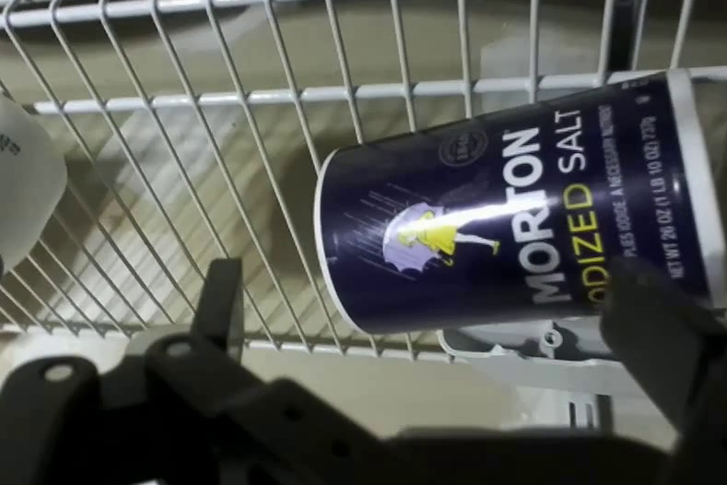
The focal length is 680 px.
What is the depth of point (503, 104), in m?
0.28
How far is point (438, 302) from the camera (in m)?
0.25
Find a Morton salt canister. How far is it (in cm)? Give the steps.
Position in the image: (481, 210)
Edge pixels: (320, 258), (712, 185)
Span in the image = √((712 − 320)² + (258 − 185)²) = 399 px
True span ≈ 13.4 cm
Depth = focal length × true span / span in the image = 680 × 13.4 / 399 = 22.8 cm
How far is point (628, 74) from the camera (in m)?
0.26
